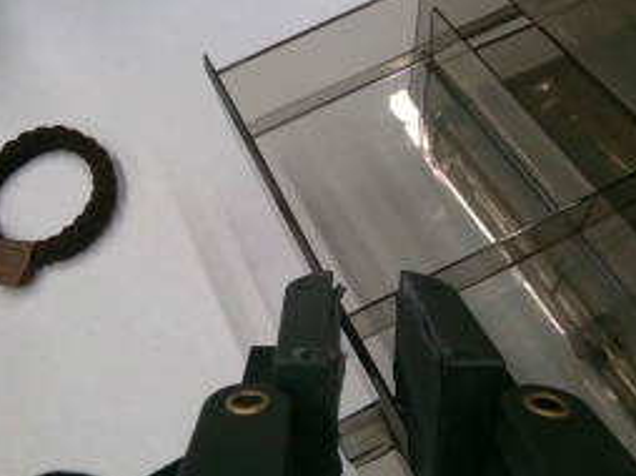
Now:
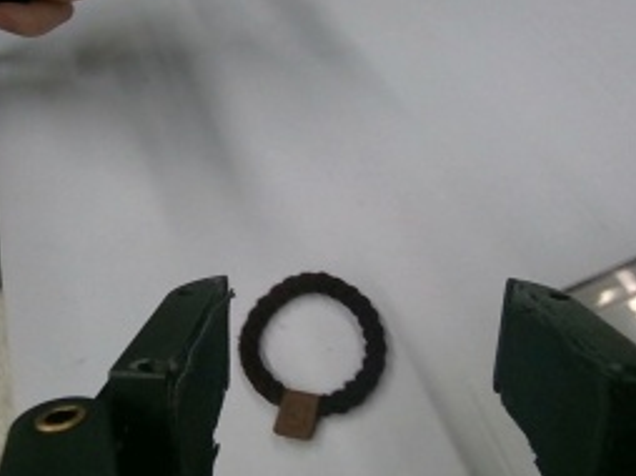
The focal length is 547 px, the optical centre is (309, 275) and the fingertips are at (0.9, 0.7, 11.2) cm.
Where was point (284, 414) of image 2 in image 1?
out of view
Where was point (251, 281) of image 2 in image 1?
out of view
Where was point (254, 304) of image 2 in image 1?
out of view
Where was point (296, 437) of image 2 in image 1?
[6, 284]
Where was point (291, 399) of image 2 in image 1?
[5, 247]
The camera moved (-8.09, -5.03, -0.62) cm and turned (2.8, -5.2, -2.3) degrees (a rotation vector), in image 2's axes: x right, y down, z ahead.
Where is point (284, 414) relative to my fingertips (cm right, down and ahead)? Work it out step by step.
Match in image 1: out of view, so can't triangulate
Depth ≈ 20.1 cm
Right of the camera = (x - centre x) * depth / focal length = (284 - 309) * 20.1 / 547 = -0.9 cm
Down from the camera = (y - centre y) * depth / focal length = (414 - 275) * 20.1 / 547 = 5.1 cm
From the fingertips = (right, down, depth) - fingertips = (-0.9, 5.1, 20.1) - (0.9, 0.7, 11.2) = (-1.8, 4.4, 8.9) cm
Between the fingers? no
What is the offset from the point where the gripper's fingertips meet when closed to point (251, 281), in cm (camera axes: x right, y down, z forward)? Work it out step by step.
Match in image 1: out of view, so can't triangulate
Depth ≈ 24.2 cm
Right of the camera = (x - centre x) * depth / focal length = (251 - 309) * 24.2 / 547 = -2.6 cm
Down from the camera = (y - centre y) * depth / focal length = (281 - 275) * 24.2 / 547 = 0.3 cm
From the fingertips = (right, down, depth) - fingertips = (-2.6, 0.3, 24.2) - (0.9, 0.7, 11.2) = (-3.5, -0.4, 13.0) cm
Between the fingers? no
